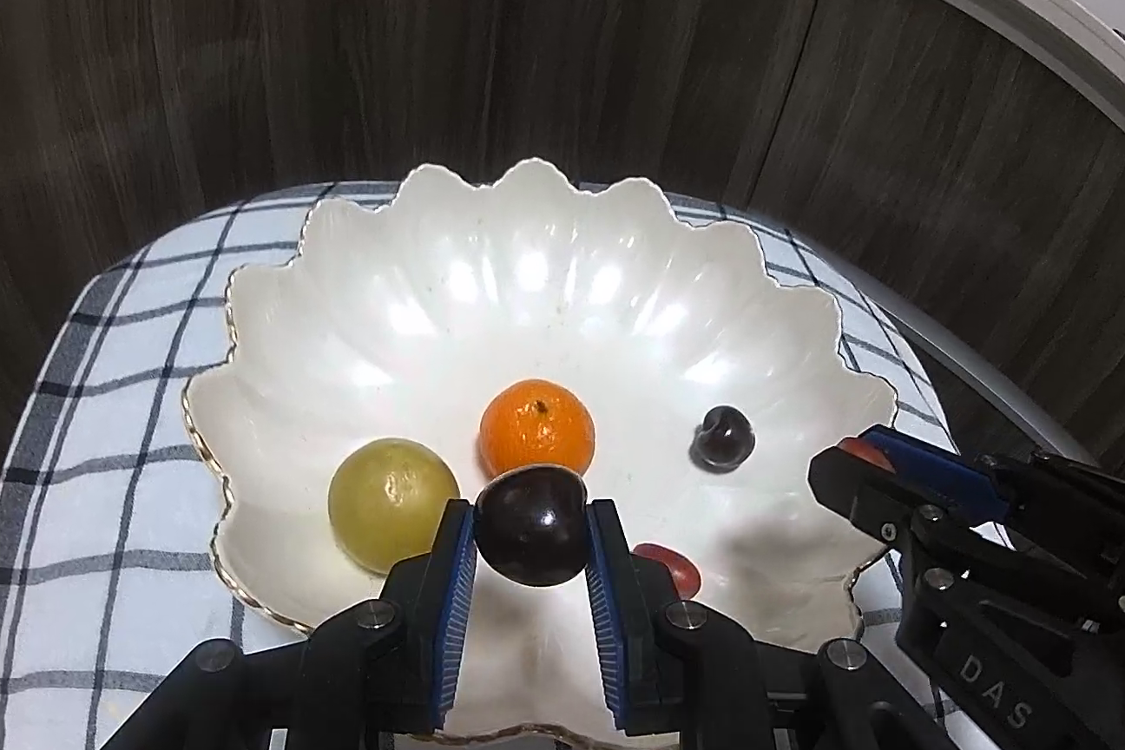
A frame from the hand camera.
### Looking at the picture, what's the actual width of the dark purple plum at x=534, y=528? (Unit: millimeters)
Maybe 25 millimeters.

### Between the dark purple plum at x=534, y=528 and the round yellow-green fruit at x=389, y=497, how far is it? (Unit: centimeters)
Close to 7.2 centimeters.

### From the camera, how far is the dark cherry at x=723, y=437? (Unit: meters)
0.226 meters.

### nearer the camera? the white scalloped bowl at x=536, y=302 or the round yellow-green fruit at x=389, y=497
The closer one is the round yellow-green fruit.

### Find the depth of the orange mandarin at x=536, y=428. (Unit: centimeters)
The orange mandarin at x=536, y=428 sits about 20.0 centimeters away.

